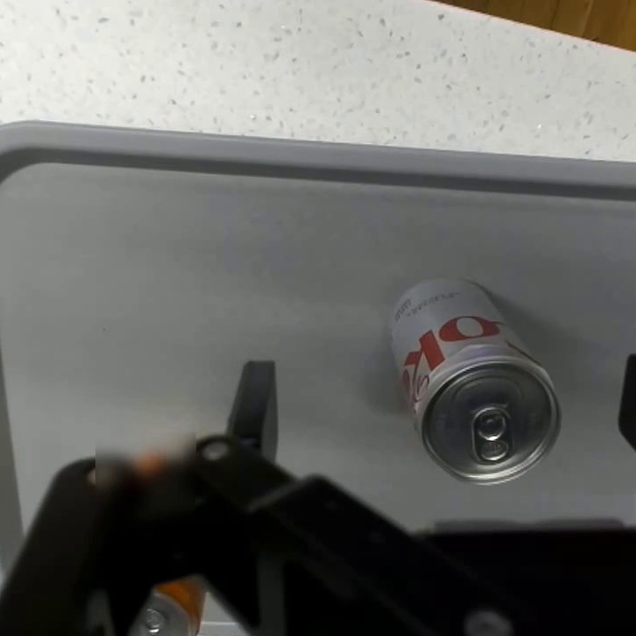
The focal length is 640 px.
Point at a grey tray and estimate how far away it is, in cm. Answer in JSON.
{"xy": [155, 257], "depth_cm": 32.9}
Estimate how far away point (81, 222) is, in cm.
32.1
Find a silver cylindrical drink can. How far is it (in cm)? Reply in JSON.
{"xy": [477, 385], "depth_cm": 24.3}
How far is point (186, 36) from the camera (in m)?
0.293
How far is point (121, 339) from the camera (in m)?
0.345
